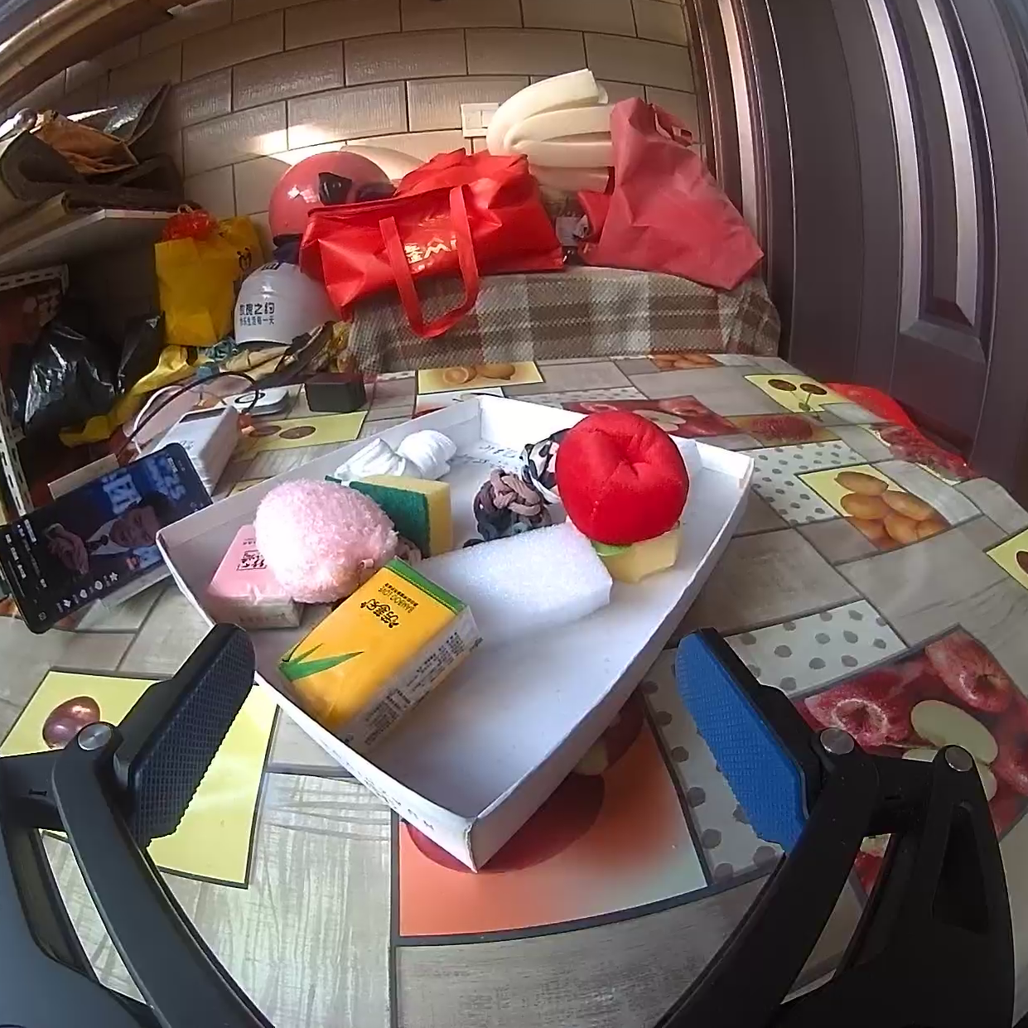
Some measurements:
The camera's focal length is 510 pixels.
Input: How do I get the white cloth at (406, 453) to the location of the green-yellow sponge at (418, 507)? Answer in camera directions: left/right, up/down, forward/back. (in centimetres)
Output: right by 1.8, down by 3.6, back by 9.6
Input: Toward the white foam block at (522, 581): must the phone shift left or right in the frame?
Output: right
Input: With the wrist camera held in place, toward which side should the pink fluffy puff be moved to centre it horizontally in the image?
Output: right
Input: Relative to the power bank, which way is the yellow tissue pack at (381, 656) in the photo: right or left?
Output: right
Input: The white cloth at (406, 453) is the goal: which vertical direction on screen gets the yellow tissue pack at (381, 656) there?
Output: up
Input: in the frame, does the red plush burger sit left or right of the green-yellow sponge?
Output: right
